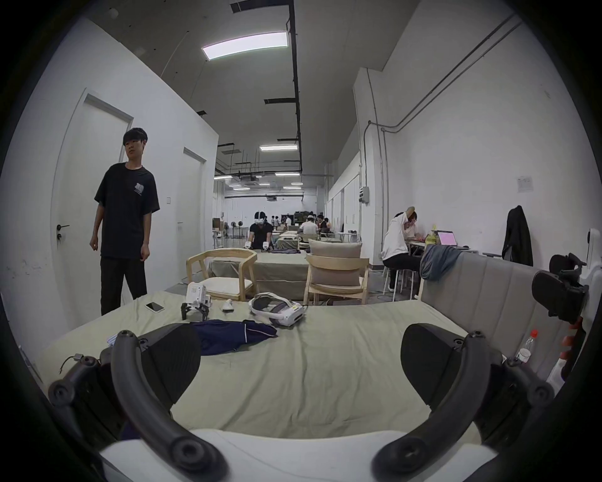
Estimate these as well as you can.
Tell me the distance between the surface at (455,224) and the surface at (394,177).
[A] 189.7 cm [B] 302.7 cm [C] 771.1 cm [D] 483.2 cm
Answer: A
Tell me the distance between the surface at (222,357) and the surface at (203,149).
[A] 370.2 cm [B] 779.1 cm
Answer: A
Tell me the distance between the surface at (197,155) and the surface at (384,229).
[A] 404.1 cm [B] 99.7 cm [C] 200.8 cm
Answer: A
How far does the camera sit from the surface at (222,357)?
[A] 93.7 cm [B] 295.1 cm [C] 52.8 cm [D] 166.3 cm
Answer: C
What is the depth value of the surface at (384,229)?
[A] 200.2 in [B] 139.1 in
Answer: B
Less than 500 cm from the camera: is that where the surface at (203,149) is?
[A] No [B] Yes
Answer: B
